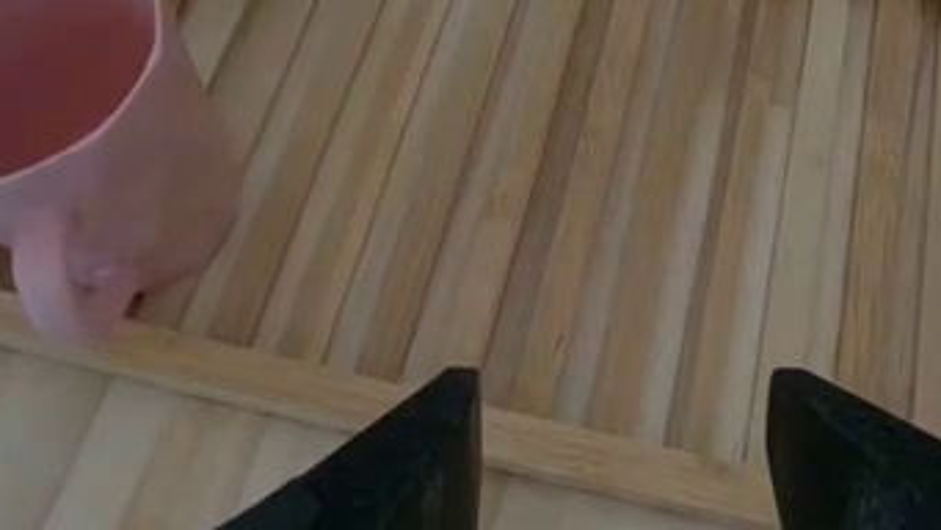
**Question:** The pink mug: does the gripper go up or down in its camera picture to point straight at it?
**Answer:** up

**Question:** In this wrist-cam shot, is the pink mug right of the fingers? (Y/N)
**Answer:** N

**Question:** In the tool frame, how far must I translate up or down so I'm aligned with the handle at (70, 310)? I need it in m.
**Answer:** 0.04 m down

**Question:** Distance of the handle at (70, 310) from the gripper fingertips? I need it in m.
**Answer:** 0.20 m

